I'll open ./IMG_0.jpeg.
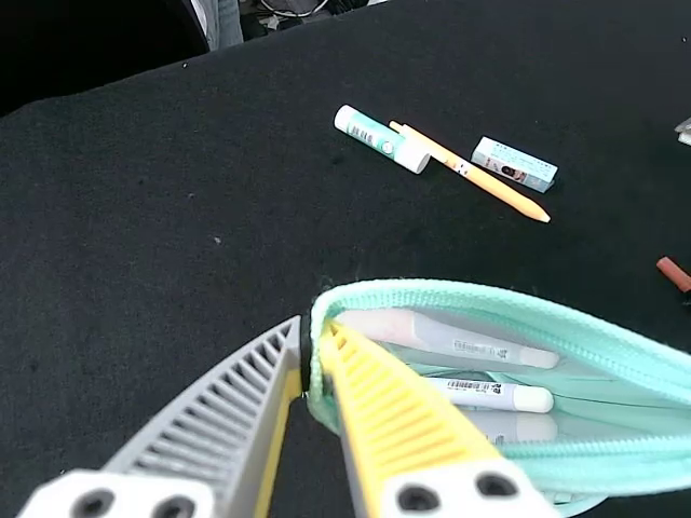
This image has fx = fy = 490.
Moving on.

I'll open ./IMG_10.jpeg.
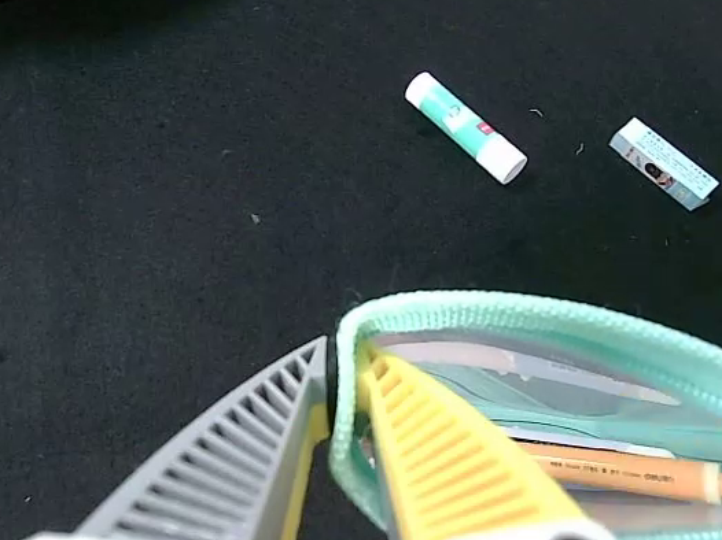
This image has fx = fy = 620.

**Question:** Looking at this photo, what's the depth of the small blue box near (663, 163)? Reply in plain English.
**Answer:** In this image, the depth of the small blue box near (663, 163) is roughly 29.0 centimeters.

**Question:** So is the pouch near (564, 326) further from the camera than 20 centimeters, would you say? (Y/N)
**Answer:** N

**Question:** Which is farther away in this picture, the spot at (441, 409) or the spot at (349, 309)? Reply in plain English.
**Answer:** Between the spot at (441, 409) and the spot at (349, 309), the more distant from the lens is the spot at (349, 309).

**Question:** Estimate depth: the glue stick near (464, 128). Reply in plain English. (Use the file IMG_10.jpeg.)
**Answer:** The depth at the glue stick near (464, 128) is 29.5 centimeters.

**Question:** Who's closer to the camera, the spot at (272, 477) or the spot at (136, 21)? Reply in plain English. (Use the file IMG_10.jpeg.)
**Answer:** Between the spot at (272, 477) and the spot at (136, 21), the one more in the foreground is the spot at (272, 477).

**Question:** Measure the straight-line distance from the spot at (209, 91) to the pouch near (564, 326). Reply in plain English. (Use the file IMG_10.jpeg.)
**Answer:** The spot at (209, 91) and the pouch near (564, 326) sit about 23.0 centimeters from each other.

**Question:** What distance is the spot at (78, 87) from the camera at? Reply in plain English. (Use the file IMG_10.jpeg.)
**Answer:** From the lens, the spot at (78, 87) is about 30.7 centimeters away.

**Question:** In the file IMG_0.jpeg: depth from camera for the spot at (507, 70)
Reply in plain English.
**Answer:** The spot at (507, 70) has a depth from the camera of 34.4 centimeters.

